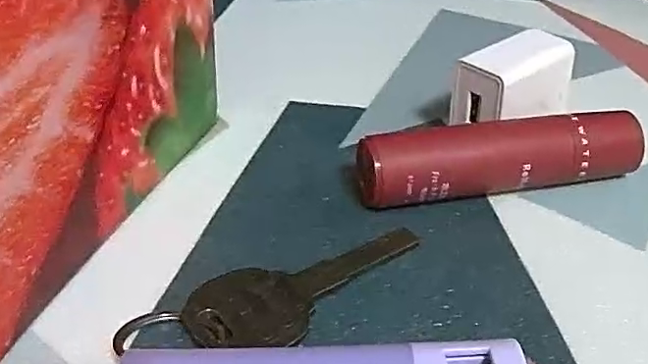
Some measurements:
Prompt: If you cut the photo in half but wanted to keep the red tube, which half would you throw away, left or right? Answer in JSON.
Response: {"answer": "left"}

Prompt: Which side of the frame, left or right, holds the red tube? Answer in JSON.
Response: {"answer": "right"}

